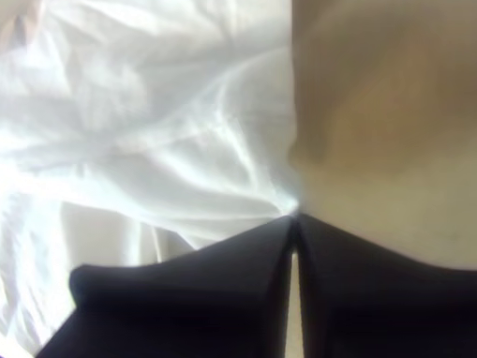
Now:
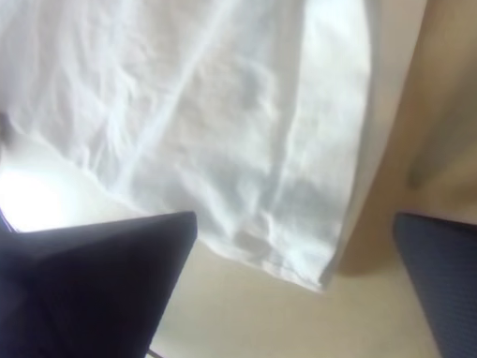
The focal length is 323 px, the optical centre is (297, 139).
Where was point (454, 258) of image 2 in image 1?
on the gripper
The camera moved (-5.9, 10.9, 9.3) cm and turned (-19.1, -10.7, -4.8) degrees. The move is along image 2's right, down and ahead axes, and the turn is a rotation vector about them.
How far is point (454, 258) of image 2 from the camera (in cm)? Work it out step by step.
Match in image 1: it moves with the camera, so can't triangulate
Estimated depth ≈ 6.9 cm
